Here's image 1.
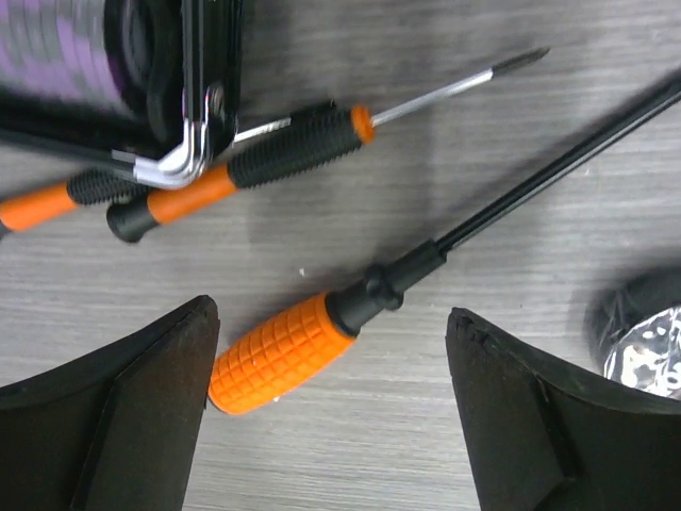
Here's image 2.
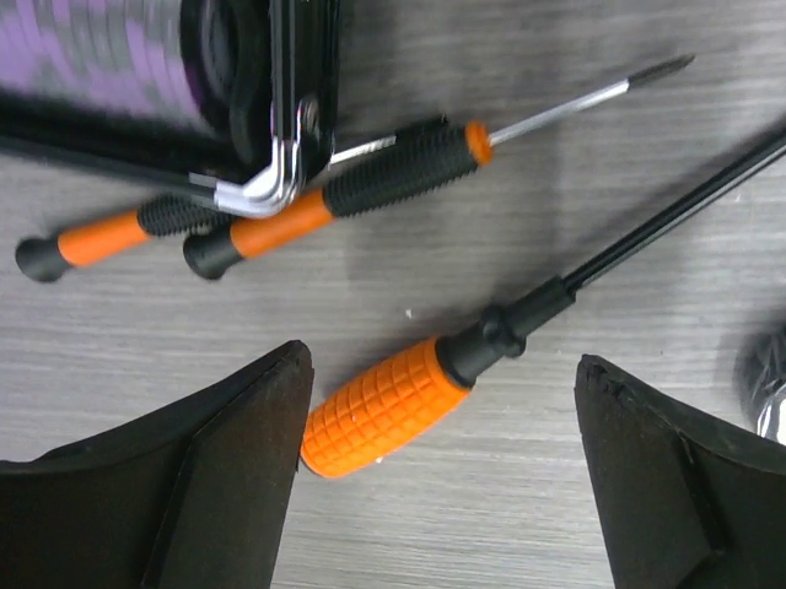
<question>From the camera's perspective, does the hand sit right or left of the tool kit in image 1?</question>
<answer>right</answer>
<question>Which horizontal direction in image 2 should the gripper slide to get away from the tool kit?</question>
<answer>right</answer>
